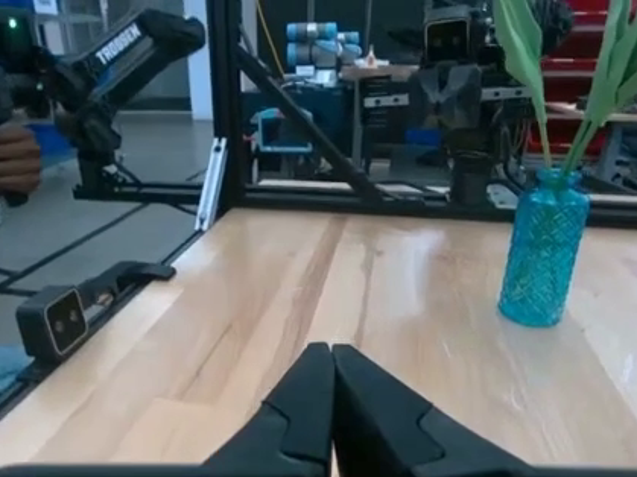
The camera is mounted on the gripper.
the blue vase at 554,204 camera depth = 15.6 inches
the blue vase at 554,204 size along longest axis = 5.0 inches
